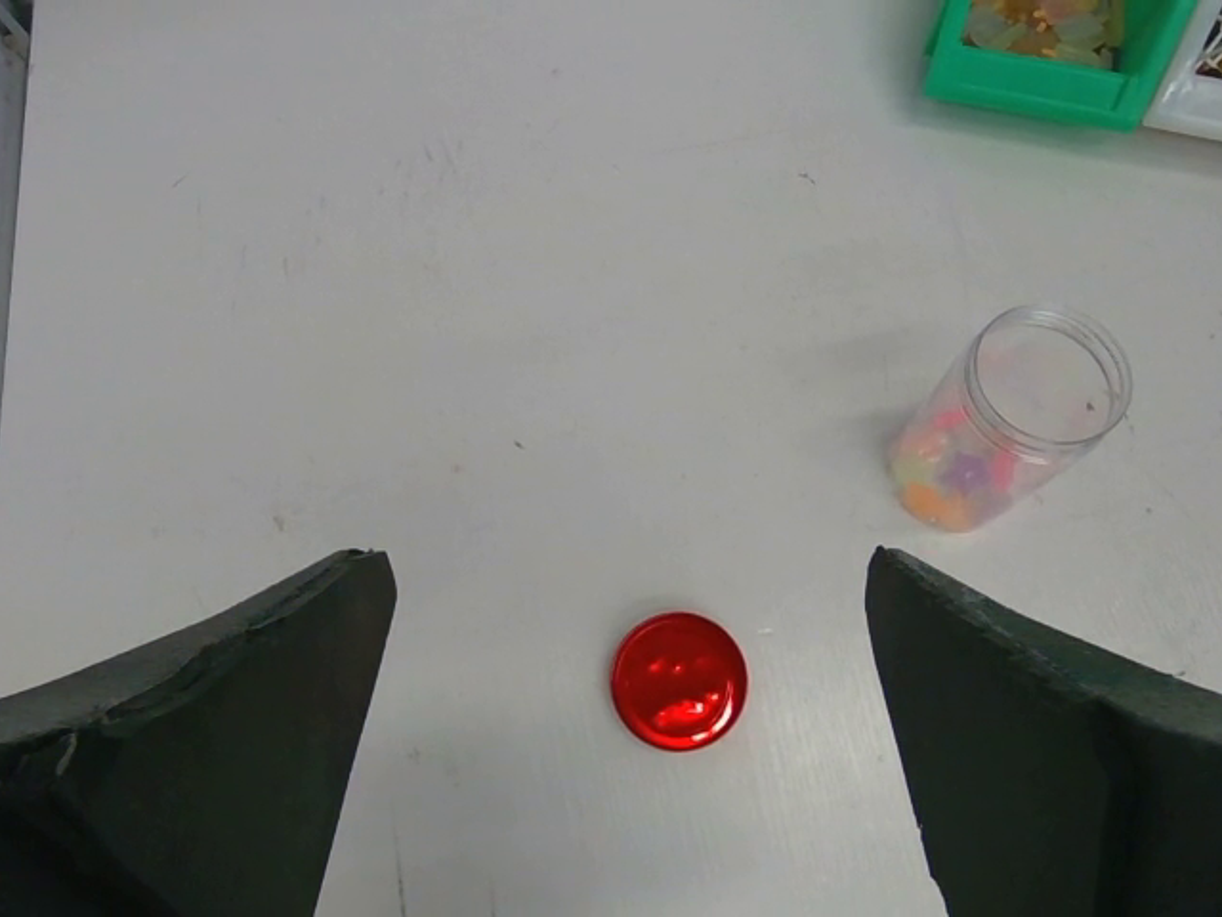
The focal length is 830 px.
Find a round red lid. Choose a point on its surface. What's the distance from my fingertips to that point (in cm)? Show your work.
Where the fingertips would meet: pixel (622, 569), depth ≈ 14.9 cm
Round red lid: pixel (678, 679), depth ≈ 39.0 cm
Ahead = object depth - fingertip depth = 39.0 - 14.9 = 24.1 cm
Right of the fingertips ≈ 2.4 cm
Down from the fingertips ≈ 8.2 cm
Total distance = √(ahead² + right² + down²) = √(24.1² + 2.4² + 8.2²) = 25.6 cm
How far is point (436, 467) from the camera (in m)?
0.440
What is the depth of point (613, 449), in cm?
43.8
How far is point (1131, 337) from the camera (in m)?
0.446
